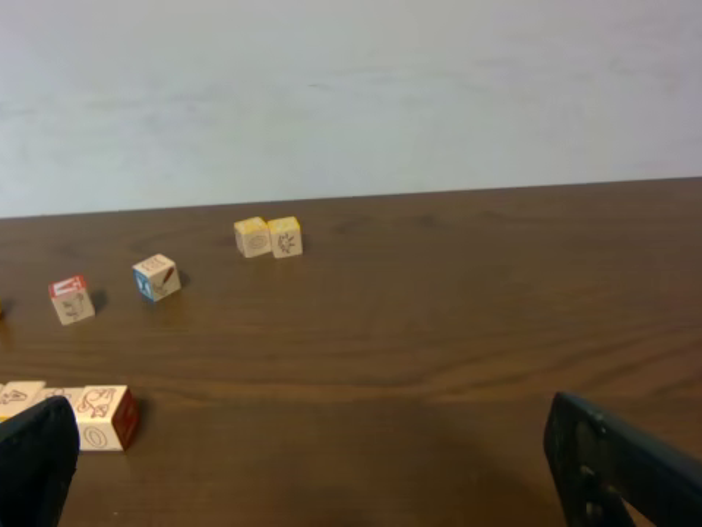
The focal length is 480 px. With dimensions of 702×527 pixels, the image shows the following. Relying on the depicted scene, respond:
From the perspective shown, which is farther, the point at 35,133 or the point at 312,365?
the point at 35,133

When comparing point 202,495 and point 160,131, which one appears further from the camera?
point 160,131

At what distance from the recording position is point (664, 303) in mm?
403

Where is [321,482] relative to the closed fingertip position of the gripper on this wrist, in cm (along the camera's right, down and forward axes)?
(-0.7, 9.0, 17.5)

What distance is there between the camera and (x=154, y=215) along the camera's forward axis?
58.9cm

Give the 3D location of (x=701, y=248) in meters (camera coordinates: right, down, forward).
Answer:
(0.325, -0.014, 0.476)

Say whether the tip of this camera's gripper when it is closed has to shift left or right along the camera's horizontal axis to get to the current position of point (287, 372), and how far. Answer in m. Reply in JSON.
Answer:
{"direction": "left", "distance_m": 0.037}

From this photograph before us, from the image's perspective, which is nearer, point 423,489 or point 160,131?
point 423,489

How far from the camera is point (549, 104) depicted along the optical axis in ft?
1.839

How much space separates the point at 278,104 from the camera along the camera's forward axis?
54.6 cm

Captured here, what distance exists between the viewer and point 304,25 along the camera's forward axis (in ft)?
1.659

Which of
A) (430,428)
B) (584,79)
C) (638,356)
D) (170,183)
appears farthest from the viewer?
(170,183)

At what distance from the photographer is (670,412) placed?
31.0 cm

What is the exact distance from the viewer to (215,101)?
54.2 cm

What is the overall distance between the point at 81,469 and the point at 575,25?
23.70 inches

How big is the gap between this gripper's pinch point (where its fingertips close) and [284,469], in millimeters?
204

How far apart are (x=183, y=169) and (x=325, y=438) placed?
16.37 inches

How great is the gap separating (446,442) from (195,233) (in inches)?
14.82

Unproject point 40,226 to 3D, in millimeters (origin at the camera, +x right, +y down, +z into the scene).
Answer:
(-407, -49, 580)

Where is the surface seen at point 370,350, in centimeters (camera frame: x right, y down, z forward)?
(1.4, 6.6, 36.4)

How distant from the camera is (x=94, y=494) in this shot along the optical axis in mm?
262

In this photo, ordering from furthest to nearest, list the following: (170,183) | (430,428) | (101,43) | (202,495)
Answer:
(170,183)
(101,43)
(430,428)
(202,495)

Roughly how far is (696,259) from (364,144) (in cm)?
34.5

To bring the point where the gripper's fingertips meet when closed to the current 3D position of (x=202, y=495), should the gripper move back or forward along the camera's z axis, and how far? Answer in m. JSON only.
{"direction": "forward", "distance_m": 0.168}

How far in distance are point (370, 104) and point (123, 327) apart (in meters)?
0.359

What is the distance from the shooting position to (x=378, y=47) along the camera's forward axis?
52.0cm

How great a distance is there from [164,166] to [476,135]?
382 millimetres
